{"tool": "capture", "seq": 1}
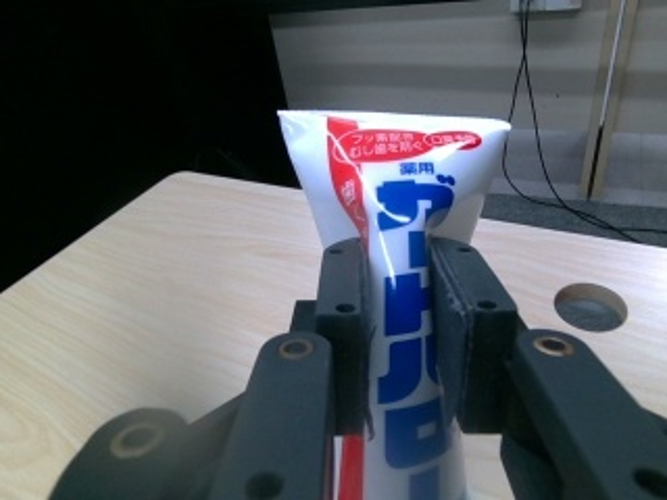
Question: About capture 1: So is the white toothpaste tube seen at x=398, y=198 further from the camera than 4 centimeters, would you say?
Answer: yes

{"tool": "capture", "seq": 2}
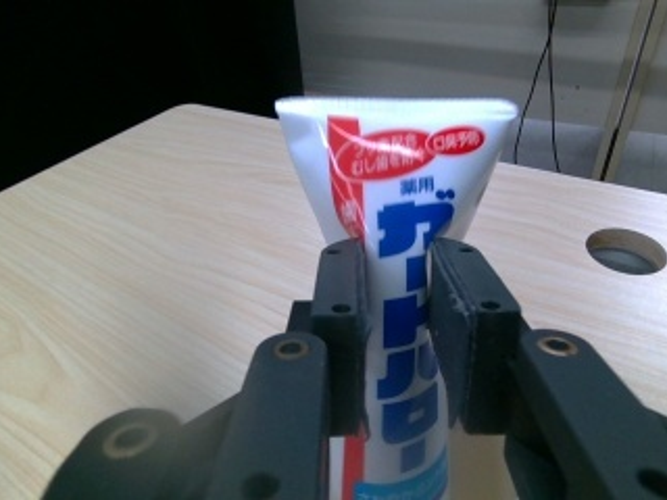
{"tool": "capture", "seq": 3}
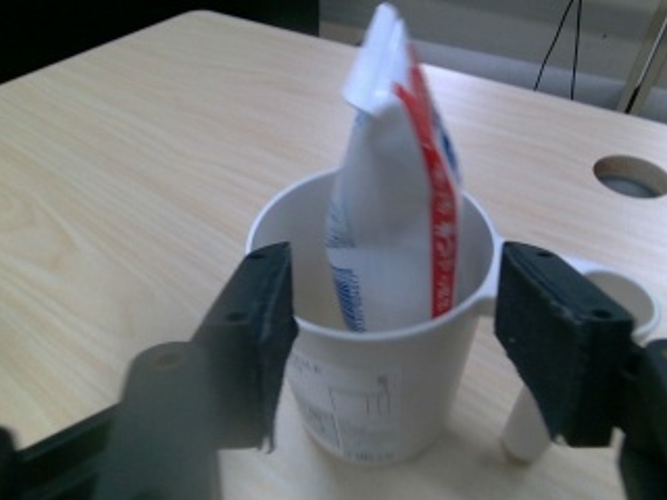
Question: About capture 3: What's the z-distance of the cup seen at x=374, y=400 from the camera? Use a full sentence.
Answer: By my estimate, the cup seen at x=374, y=400 is 14.4 centimeters from the camera.

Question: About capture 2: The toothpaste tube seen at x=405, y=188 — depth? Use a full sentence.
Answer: The camera is separated from the toothpaste tube seen at x=405, y=188 by 10.2 centimeters.

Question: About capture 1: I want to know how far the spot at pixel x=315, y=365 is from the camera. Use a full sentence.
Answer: Seen from the camera, the spot at pixel x=315, y=365 lies at a depth of 6.6 centimeters.

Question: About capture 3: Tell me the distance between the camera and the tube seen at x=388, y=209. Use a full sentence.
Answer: The camera's distance to the tube seen at x=388, y=209 comes out to 12.9 centimeters.

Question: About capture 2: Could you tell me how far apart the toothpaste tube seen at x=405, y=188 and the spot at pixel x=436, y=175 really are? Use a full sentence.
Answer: The distance from the toothpaste tube seen at x=405, y=188 to the spot at pixel x=436, y=175 is 0.8 centimeters.

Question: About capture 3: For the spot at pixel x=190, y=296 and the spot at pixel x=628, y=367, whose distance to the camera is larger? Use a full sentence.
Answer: Given the spot at pixel x=190, y=296 and the spot at pixel x=628, y=367, the farther one from the lens is the spot at pixel x=190, y=296.

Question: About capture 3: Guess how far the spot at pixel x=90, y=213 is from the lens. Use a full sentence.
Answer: The z-distance from the camera to the spot at pixel x=90, y=213 is 31.3 centimeters.

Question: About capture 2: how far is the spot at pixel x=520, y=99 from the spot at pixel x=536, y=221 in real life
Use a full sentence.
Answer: The distance of the spot at pixel x=536, y=221 from the spot at pixel x=520, y=99 is about 115.7 centimeters.

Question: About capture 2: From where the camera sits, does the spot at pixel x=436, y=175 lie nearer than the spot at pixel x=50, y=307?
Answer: yes

